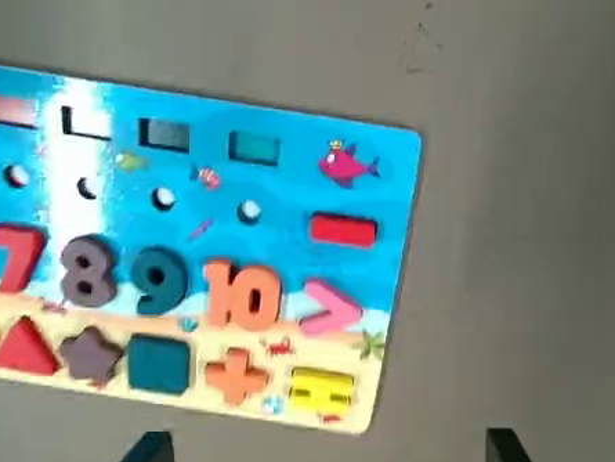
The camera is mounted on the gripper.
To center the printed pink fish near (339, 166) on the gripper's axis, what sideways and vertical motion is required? left: 0.4 cm, up: 8.1 cm
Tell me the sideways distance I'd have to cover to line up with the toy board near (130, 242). left: 11.8 cm
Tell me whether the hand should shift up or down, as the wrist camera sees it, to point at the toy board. up
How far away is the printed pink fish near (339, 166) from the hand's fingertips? roughly 14.8 cm
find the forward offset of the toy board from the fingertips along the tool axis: roughly 13.9 cm
